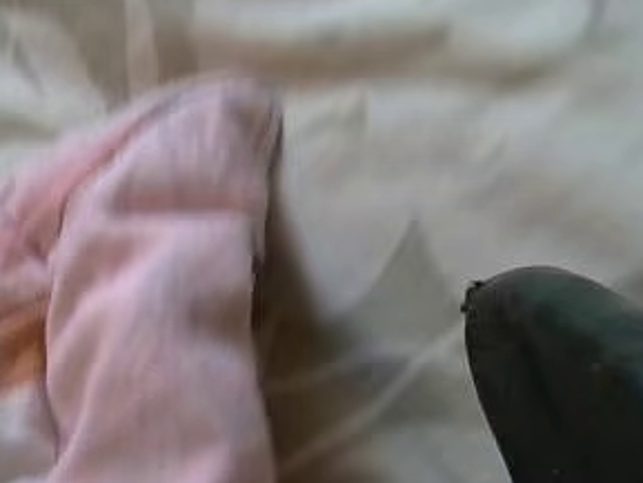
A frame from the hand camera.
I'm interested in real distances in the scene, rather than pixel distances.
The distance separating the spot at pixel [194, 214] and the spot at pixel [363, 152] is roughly 0.033 metres.
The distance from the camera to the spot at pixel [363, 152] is 0.161 metres.
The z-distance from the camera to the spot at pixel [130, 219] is 0.151 metres.
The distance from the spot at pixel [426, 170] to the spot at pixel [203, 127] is 0.041 metres.
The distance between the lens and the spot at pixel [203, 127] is 0.163 metres.
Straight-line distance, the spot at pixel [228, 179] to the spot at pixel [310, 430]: 0.046 metres.
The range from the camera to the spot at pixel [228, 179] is 0.156 metres.
